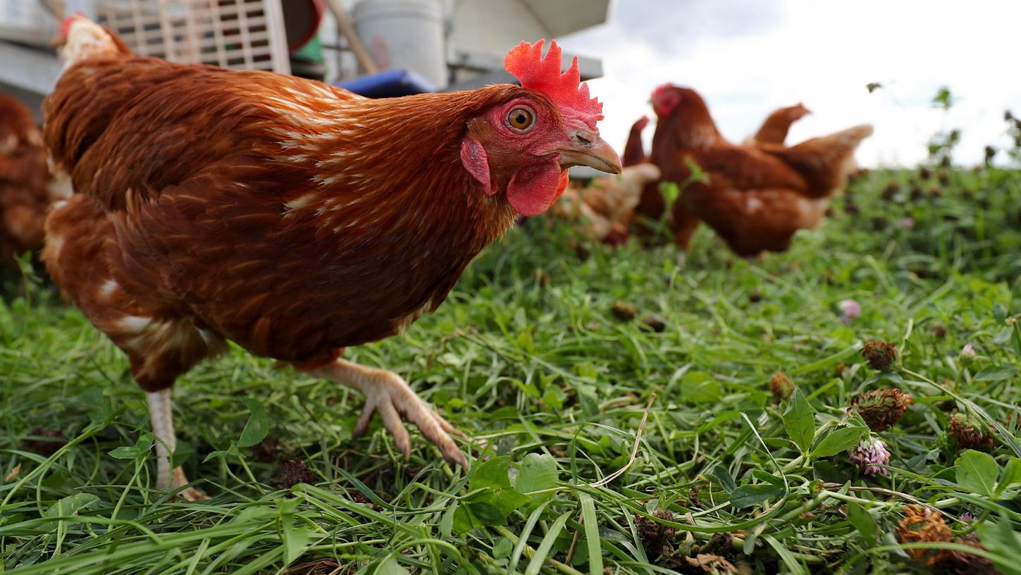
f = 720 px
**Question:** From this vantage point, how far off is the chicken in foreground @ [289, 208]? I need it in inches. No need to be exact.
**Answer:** 17 inches

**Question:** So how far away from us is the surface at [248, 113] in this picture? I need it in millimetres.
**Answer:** 454 millimetres

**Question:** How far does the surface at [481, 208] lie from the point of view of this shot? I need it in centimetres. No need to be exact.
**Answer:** 43 centimetres

